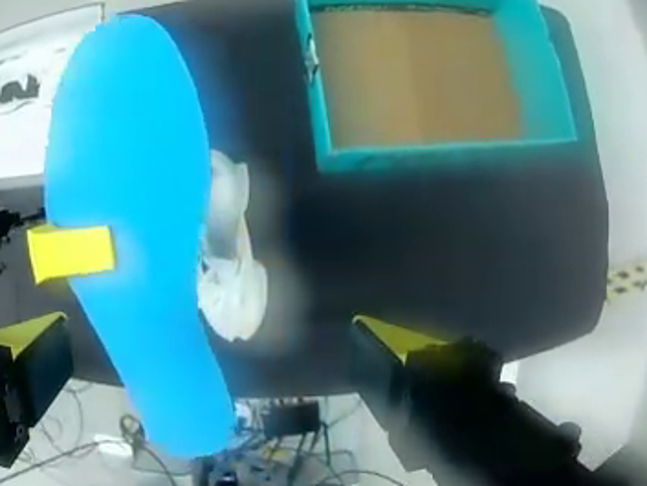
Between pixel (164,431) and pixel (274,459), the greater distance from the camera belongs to pixel (274,459).
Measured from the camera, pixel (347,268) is 62 centimeters away.
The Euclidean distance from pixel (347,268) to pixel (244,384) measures 26 centimeters.
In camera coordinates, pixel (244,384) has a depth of 62 centimeters.
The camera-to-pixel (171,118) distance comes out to 15 centimeters.
